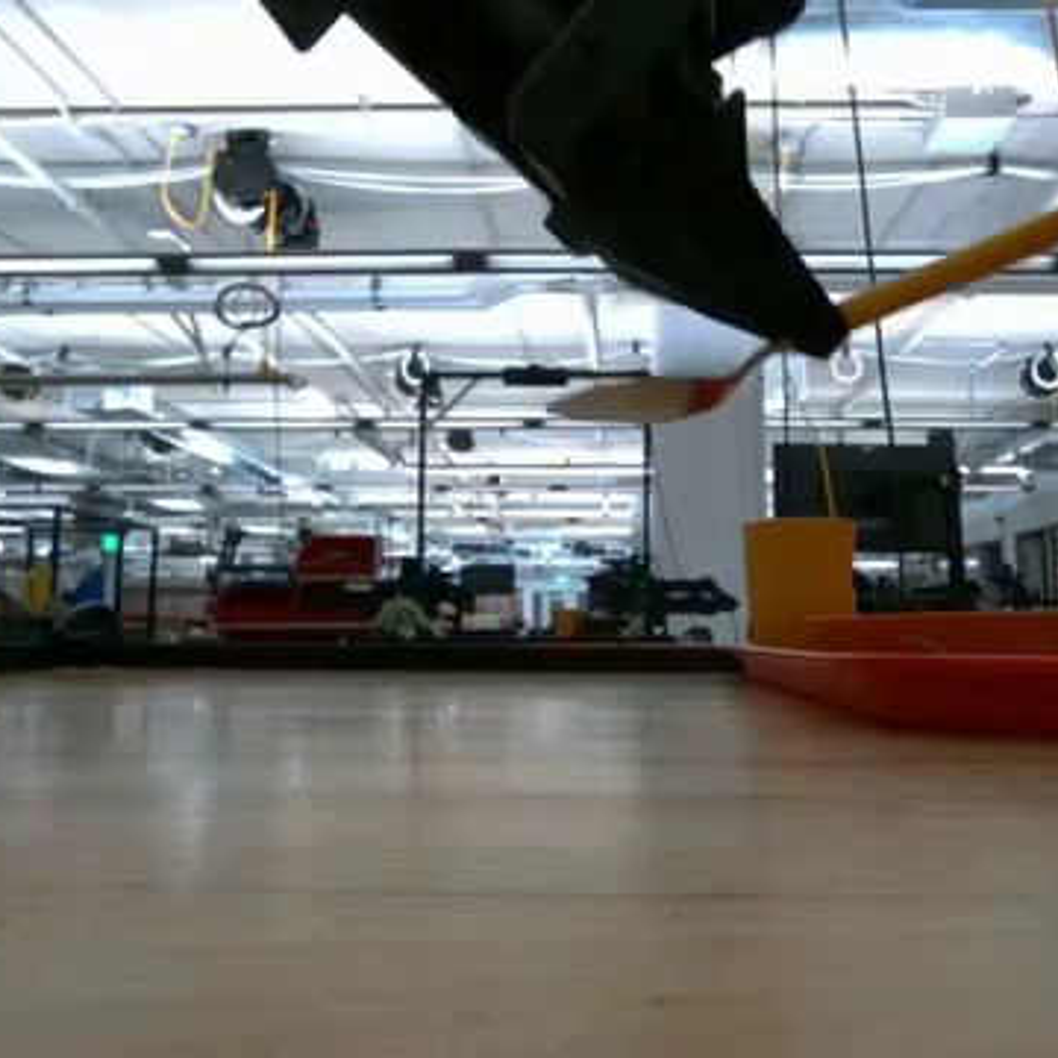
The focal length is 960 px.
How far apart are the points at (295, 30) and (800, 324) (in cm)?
19.5
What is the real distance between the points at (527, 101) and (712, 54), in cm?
12.9
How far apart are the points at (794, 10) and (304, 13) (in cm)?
16.2
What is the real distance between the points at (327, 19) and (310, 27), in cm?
0.8
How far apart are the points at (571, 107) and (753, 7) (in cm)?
11.9
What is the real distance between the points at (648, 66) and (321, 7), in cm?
16.2
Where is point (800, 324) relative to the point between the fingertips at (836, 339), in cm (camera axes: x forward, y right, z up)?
-1.1, -1.3, 0.2
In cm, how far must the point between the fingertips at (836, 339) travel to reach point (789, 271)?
2.9
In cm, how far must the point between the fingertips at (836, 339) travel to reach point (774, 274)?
3.2
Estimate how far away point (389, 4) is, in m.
0.297
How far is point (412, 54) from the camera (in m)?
0.305
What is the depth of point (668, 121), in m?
0.268
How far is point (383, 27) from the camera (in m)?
0.305
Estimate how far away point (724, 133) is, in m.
0.274
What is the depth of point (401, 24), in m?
0.299
